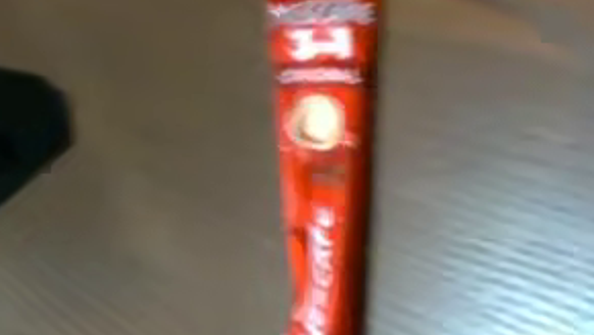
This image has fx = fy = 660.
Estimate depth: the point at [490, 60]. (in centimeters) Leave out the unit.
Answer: 17.3
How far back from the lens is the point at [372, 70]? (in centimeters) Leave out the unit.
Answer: 19.4
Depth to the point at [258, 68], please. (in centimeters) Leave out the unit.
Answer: 22.4
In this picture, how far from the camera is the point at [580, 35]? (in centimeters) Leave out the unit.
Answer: 15.8
